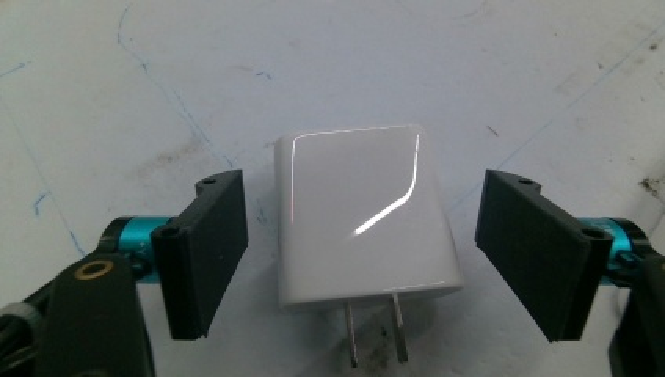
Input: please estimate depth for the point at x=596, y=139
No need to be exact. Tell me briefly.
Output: In this image, the depth of the point at x=596, y=139 is roughly 13cm.
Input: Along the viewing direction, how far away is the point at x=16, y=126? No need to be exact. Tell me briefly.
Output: The point at x=16, y=126 is at a depth of 13cm.
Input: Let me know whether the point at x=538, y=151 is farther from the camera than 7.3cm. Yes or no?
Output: yes
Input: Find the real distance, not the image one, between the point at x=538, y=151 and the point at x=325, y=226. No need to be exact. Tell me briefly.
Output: Straight-line distance, the point at x=538, y=151 to the point at x=325, y=226: 9cm.
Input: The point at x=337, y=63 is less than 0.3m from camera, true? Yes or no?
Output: yes
